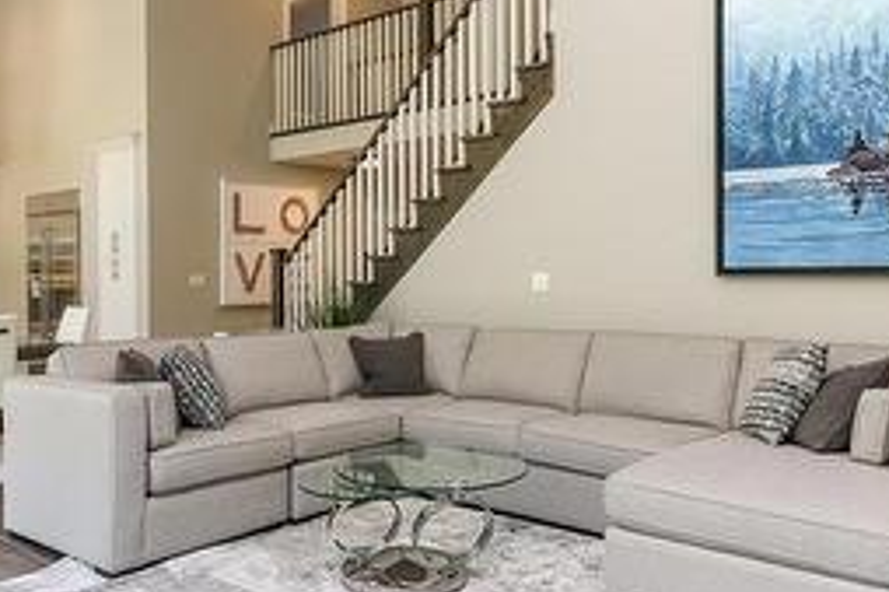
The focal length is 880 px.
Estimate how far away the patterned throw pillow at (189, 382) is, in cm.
395.0
